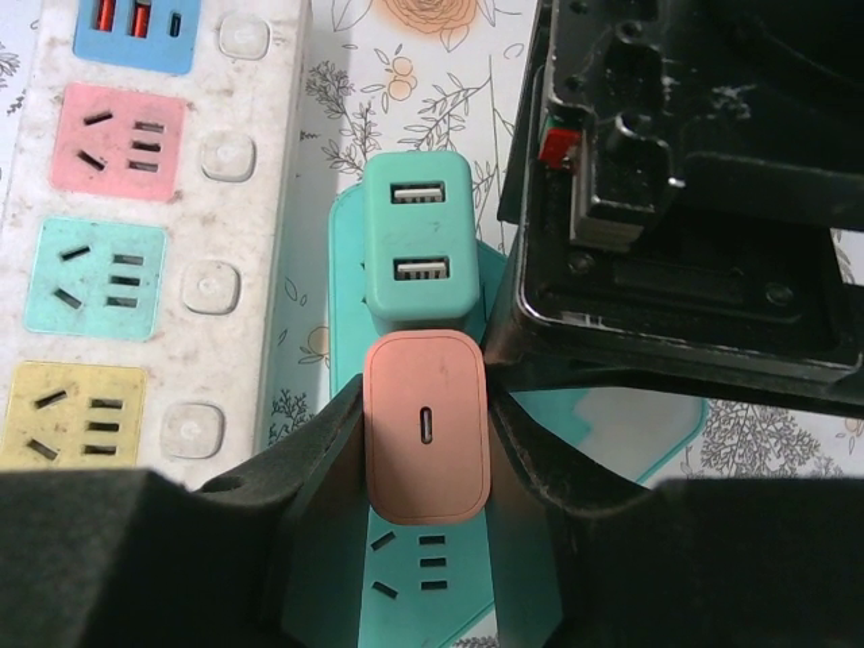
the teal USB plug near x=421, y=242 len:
1.5 in.
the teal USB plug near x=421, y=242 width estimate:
1.0 in.
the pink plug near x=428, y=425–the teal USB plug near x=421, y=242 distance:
1.6 in.
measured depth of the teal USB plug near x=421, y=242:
4.6 in.
